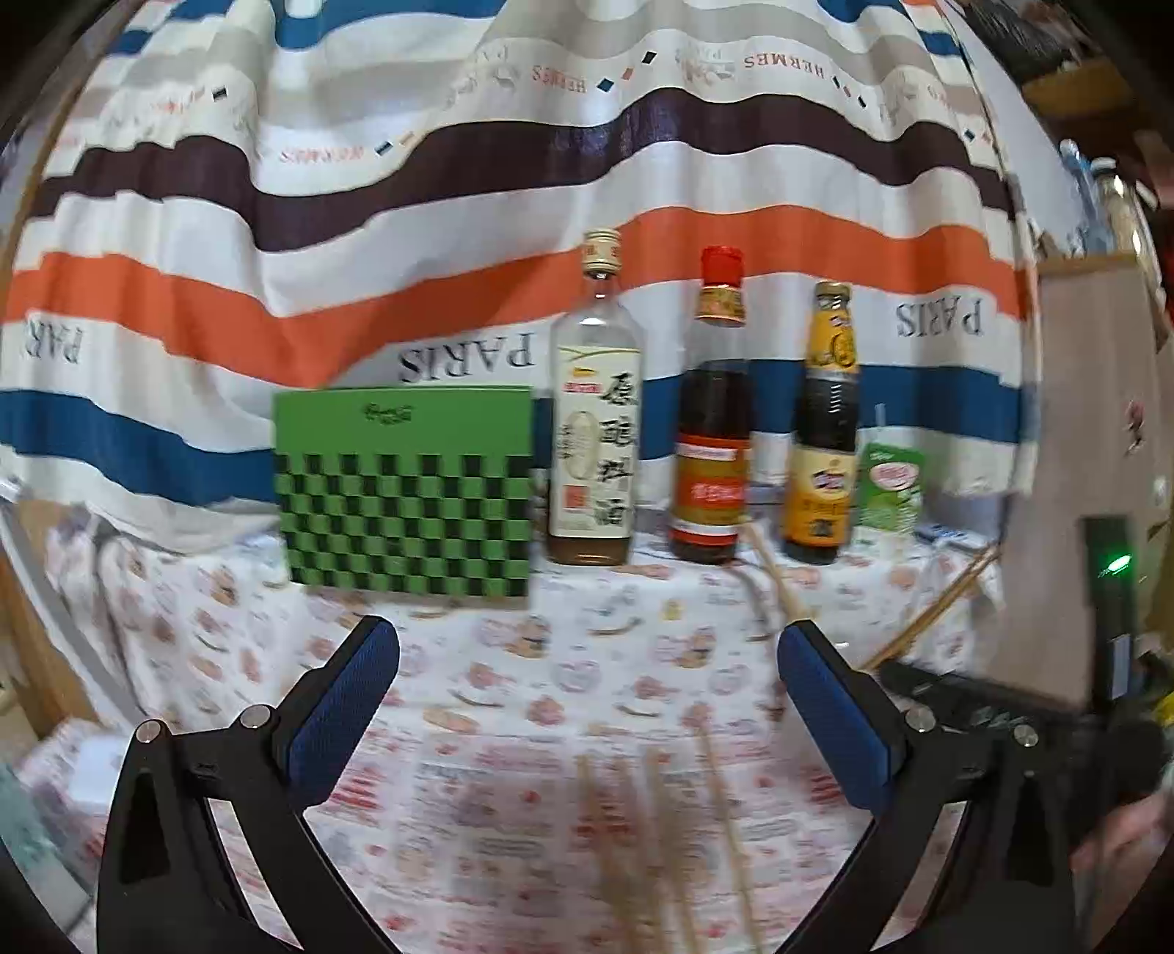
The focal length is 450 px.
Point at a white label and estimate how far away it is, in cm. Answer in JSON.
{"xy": [596, 382], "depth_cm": 31.1}
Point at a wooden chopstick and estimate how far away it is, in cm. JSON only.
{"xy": [719, 796], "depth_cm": 26.5}
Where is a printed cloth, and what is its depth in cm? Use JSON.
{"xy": [295, 194], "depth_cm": 27.8}
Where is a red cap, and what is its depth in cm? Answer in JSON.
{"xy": [719, 260], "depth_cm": 31.5}
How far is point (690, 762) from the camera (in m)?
0.30
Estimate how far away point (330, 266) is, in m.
0.28
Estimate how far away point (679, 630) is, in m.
0.33
